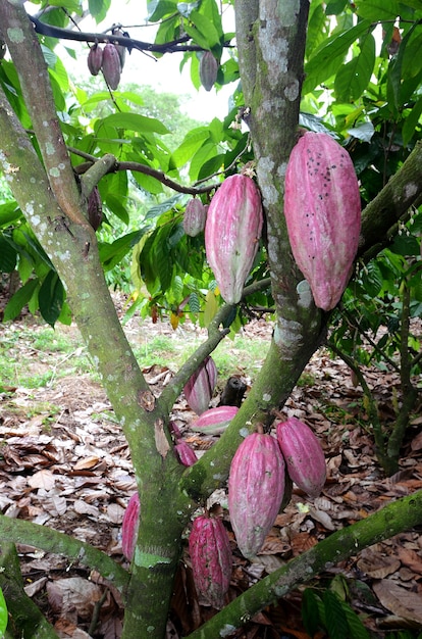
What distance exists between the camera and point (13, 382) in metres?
3.40

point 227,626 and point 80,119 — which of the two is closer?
point 227,626

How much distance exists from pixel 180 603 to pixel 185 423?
1.57 m

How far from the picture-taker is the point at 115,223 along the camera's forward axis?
23.6ft

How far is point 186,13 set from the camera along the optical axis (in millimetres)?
1169

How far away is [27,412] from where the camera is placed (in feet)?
8.92

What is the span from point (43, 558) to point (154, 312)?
118 centimetres

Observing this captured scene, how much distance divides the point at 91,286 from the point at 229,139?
912mm

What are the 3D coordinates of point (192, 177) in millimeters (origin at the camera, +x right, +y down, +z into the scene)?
(-65, -492, 1687)

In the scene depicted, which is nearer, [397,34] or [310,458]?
[310,458]

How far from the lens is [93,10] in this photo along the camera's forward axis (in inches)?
54.4

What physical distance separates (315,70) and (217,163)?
1.38ft

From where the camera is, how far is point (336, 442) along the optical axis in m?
2.52

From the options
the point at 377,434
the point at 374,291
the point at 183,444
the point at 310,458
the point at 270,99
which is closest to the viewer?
the point at 270,99

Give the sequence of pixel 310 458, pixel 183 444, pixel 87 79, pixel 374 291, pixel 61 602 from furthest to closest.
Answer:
pixel 87 79, pixel 374 291, pixel 61 602, pixel 183 444, pixel 310 458

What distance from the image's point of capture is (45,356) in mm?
4148

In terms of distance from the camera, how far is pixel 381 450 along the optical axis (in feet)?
7.03

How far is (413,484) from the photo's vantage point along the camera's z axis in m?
2.02

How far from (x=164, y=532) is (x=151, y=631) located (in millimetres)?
197

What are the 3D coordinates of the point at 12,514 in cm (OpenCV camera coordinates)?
(-67, 66, 164)

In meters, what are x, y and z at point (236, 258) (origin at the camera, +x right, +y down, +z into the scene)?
(0.03, -0.08, 0.65)

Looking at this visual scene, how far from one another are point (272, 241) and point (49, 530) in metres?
0.60

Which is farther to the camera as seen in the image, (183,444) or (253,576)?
(253,576)
